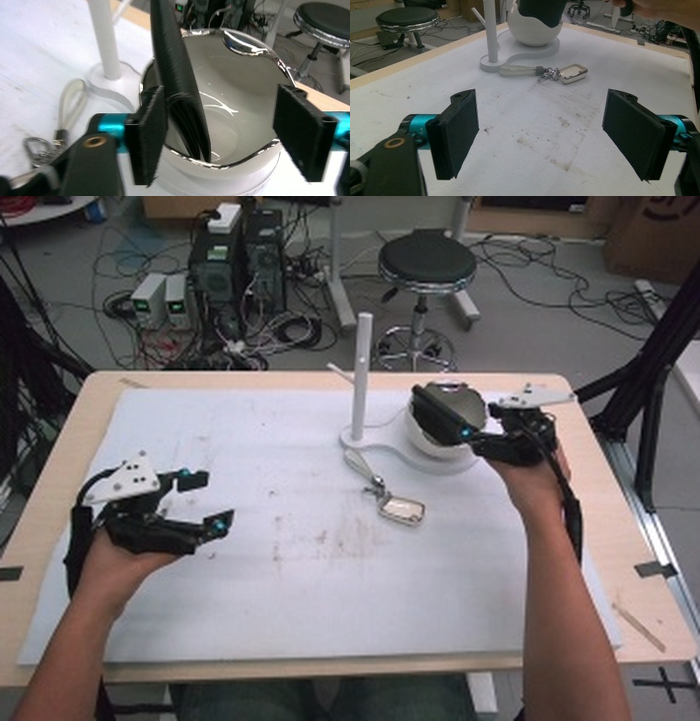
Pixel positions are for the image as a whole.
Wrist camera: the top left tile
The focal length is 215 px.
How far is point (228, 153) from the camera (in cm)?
22.9
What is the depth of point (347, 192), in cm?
7.1
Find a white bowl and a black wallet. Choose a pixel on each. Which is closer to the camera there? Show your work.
White bowl: pixel (242, 100), depth ≈ 22.3 cm
Black wallet: pixel (175, 75), depth ≈ 13.3 cm
Depths: 13.3 < 22.3
Closer to the camera: black wallet
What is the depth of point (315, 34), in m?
0.835
